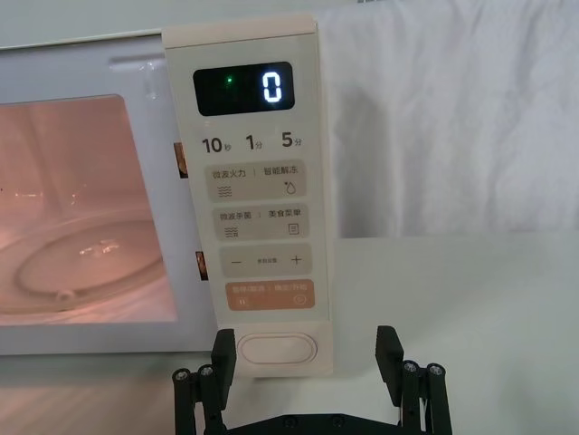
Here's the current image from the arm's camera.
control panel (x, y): (253, 182)
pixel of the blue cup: not visible
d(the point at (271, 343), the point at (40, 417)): 0.186 meters
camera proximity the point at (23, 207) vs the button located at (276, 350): the button located at (276, 350)
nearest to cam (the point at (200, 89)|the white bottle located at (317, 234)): not found
